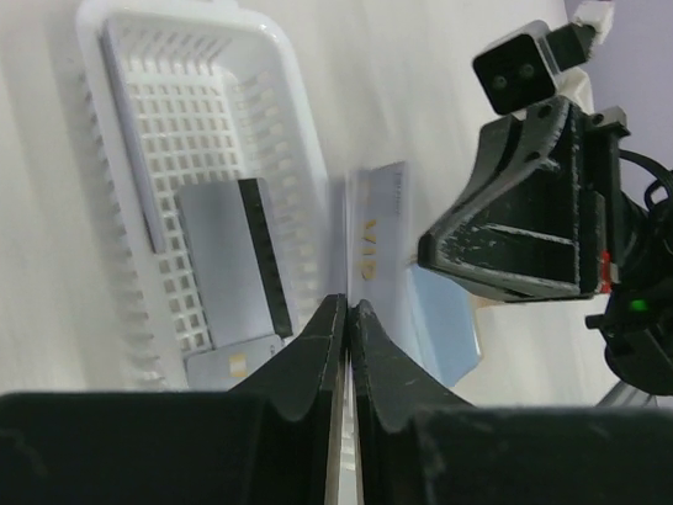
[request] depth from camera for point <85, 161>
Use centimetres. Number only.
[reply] 21.1
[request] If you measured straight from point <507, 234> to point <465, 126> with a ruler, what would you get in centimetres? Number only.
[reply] 24.8
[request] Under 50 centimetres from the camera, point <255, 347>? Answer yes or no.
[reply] Yes.
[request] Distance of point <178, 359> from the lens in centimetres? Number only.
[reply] 19.4
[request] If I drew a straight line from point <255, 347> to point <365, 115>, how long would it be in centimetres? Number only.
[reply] 18.5
